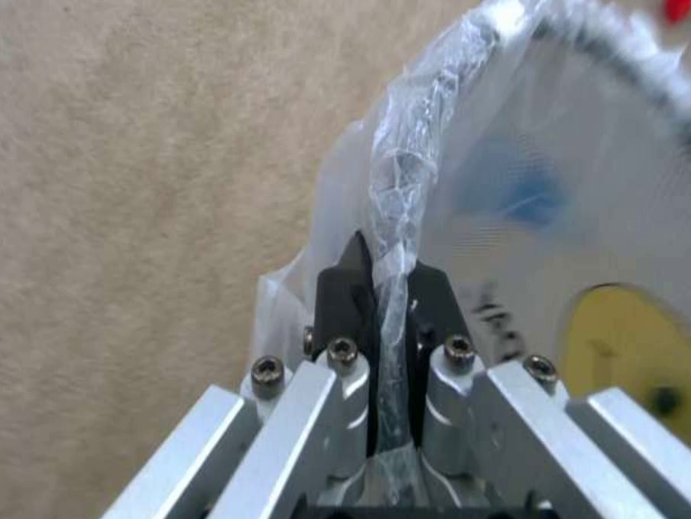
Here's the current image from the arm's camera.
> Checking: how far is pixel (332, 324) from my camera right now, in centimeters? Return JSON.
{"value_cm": 10.4}
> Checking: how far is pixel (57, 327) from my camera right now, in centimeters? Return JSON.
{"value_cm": 38.1}
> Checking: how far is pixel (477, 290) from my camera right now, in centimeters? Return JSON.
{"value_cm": 23.5}
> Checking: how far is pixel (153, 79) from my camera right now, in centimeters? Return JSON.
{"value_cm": 51.0}
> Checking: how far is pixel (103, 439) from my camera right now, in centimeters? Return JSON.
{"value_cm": 35.4}
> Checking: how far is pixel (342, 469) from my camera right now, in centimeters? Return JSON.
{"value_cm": 9.4}
